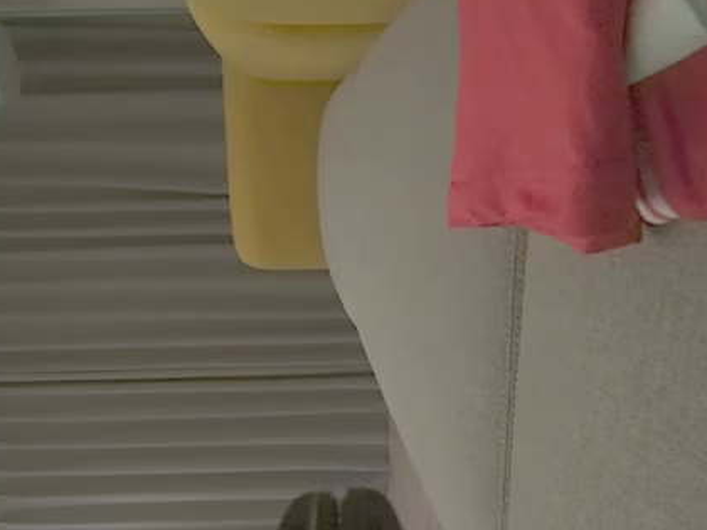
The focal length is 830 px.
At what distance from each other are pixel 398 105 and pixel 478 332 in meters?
0.41

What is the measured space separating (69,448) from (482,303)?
3725 mm

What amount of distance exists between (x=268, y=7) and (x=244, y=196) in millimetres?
1538

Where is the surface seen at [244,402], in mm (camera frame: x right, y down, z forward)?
(-527, 660, 3962)

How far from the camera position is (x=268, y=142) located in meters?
2.87

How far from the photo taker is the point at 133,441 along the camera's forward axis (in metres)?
3.95

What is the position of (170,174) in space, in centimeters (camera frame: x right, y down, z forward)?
(-80.2, -38.5, 378.3)

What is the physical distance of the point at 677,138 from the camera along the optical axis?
19.7cm

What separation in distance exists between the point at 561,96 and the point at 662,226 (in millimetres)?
66

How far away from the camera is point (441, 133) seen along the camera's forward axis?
0.71 metres

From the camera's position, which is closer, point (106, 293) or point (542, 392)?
point (542, 392)

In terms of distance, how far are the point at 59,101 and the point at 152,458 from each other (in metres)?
1.66

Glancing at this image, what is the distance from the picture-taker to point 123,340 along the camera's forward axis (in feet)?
12.70

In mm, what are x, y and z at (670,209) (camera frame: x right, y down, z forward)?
(75, -12, 206)

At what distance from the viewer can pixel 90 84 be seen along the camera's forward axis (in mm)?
3704

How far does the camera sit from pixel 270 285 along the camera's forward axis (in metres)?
3.89

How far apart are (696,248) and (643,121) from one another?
0.05 metres

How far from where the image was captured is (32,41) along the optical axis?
3.67 metres

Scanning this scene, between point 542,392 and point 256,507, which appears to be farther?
point 256,507

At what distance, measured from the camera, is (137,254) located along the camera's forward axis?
3.82m
